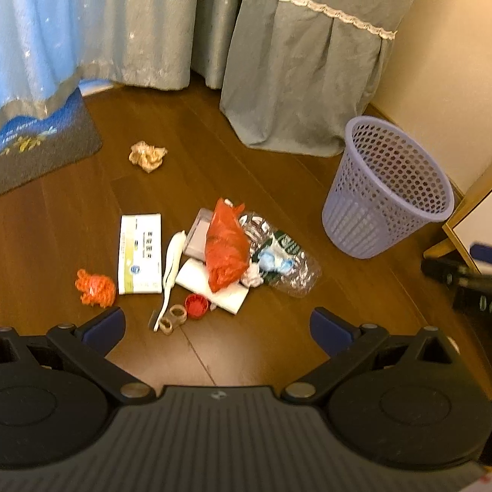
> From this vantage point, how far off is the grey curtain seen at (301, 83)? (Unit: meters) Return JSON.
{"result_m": 0.520}
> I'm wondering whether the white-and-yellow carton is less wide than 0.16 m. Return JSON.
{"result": true}
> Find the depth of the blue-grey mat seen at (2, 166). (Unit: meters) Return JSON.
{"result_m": 0.539}
